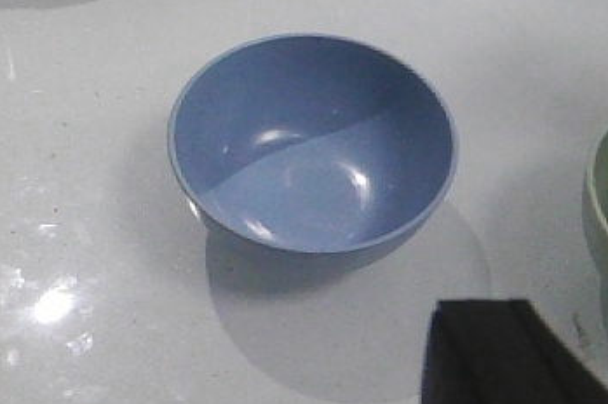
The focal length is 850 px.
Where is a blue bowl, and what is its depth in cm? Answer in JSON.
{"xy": [314, 147], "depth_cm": 45.6}
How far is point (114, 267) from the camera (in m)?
0.416
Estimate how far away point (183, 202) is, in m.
0.442
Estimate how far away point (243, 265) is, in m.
0.416
